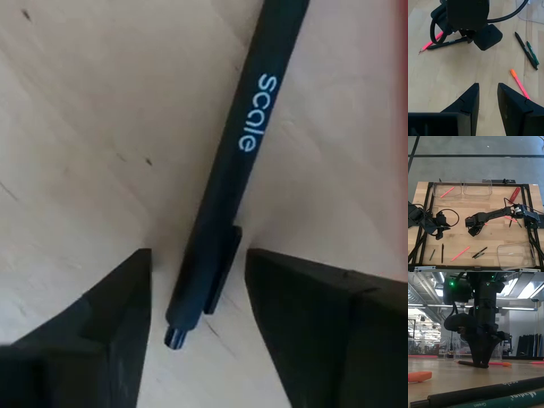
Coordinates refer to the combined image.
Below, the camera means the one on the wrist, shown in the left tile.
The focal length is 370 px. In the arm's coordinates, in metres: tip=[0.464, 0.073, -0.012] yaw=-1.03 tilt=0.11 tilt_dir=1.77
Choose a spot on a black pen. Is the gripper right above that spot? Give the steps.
Black pen: at (237, 170)
Where the gripper would land: (210, 262)
Error right in the image ≈ 0.006 m
Error up in the image ≈ 0.031 m
Image right, in the arm's axes = (cos(yaw), sin(yaw)) = (cos(-1.03), sin(-1.03)) = (0.515, -0.857)
Image up, in the arm's axes = (-sin(yaw), cos(yaw)) = (0.857, 0.515)
Move = error right · image right + error up · image up = 0.006 · (0.515, -0.857) + 0.031 · (0.857, 0.515) = (0.030, 0.011) m
Target = tip + move = (0.464, 0.073) + (0.030, 0.011) = (0.494, 0.084) m
Distance to move = √(0.030² + 0.011²) = 0.032 m
Lined up (within 0.02 m)? 0.032 ≥ 0.02, so no
